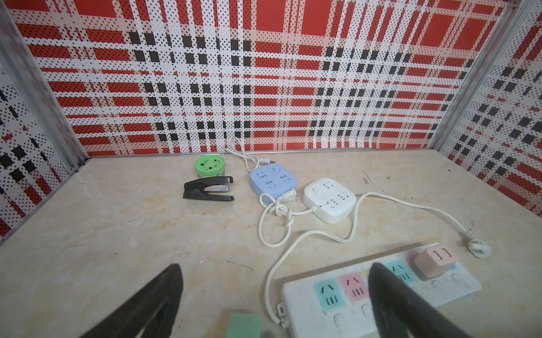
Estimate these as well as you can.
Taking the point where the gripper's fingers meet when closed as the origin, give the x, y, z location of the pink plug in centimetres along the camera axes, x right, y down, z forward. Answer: (22.5, 7.3, 17.2)
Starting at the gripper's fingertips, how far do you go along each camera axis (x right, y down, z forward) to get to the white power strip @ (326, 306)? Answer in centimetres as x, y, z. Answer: (6.9, 12.3, 15.9)
